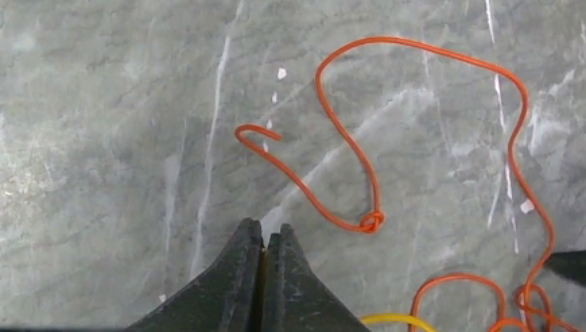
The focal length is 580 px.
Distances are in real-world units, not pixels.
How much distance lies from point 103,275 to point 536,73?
0.21m

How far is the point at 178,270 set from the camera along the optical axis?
8.36 inches

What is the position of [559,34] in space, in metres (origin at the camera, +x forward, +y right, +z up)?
(0.272, 0.125, 0.062)

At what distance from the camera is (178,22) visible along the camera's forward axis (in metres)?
0.21

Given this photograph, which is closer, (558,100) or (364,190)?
(364,190)

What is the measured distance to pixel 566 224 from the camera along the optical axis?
0.883 ft

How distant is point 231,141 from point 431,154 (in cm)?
8.7

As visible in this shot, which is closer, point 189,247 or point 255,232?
point 255,232

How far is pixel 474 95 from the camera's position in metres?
0.26

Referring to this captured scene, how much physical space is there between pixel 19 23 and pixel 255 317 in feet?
0.51

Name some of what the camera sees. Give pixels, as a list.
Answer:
- thin orange cable (348, 135)
- yellow cable (406, 319)

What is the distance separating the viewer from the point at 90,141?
0.670 ft

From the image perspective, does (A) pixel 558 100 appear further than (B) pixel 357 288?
Yes

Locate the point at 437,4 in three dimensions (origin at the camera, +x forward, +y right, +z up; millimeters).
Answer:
(251, 62, 70)

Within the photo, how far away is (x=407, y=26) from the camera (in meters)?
0.25

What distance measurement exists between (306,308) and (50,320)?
0.465 ft

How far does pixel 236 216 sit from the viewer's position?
0.22 metres

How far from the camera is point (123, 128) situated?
208 mm
